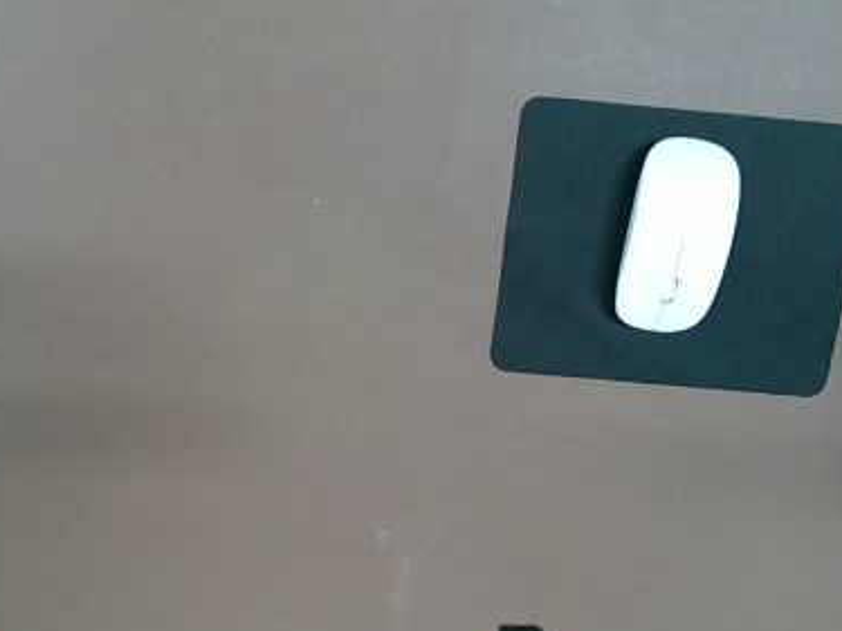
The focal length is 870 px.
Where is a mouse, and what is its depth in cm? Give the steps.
Position in the image: (688, 191)
Opposite edges: (657, 331), (702, 141)
Apparent span = sqrt((702 - 657)**2 + (331 - 141)**2) = 195 px
Real span ~ 11.0 cm
Distance = focal length * real span / apparent span = 870 * 11.0 / 195 = 49.1 cm
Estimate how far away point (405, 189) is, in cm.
50.9
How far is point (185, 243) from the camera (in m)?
0.516
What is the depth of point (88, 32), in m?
0.493
